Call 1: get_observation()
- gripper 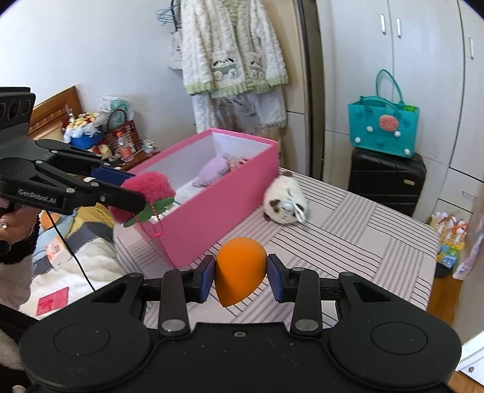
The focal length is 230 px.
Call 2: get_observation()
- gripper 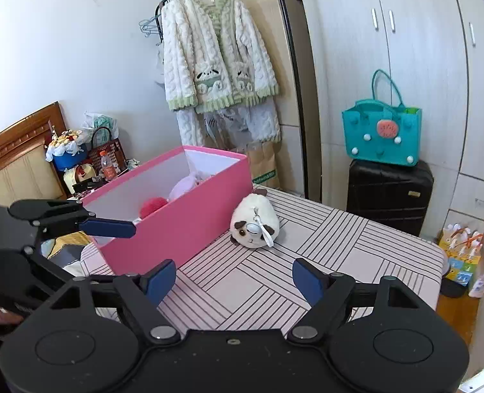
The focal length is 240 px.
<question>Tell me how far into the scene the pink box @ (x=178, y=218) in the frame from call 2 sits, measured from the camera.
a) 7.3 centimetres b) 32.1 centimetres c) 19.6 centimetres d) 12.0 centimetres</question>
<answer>b)</answer>
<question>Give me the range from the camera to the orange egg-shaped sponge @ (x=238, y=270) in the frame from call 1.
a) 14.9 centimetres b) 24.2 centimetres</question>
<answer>a)</answer>
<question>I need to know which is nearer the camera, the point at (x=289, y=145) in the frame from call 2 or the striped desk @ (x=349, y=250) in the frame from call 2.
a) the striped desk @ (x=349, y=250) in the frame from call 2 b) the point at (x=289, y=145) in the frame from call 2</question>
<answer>a)</answer>
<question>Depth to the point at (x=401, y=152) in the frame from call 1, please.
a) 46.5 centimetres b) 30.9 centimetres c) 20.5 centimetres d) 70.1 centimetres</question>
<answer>d)</answer>
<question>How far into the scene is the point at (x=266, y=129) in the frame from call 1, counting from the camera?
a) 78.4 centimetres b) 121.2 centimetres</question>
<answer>b)</answer>
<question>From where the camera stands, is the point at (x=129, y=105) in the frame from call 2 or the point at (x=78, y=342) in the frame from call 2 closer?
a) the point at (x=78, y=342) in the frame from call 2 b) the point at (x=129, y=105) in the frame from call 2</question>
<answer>a)</answer>
